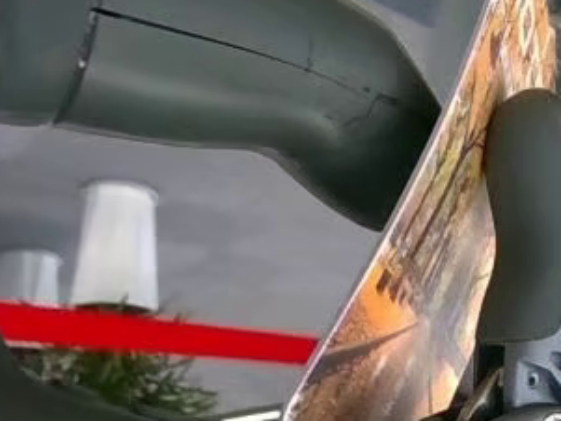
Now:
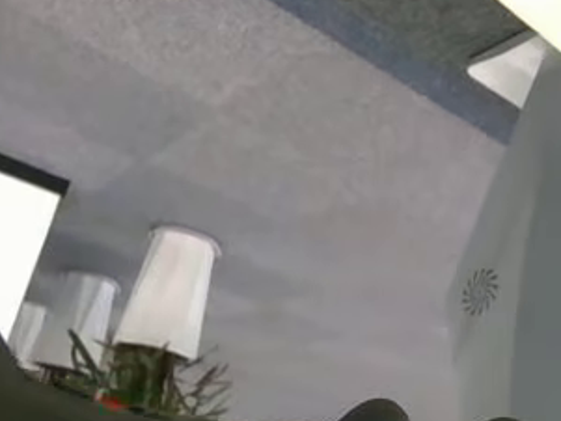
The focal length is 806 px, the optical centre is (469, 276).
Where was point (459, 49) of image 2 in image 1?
out of view
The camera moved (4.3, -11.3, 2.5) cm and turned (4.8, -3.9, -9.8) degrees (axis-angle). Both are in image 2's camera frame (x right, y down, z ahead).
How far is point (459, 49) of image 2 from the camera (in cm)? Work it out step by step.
Match in image 1: out of view, so can't triangulate
Depth ~ 159.5 cm
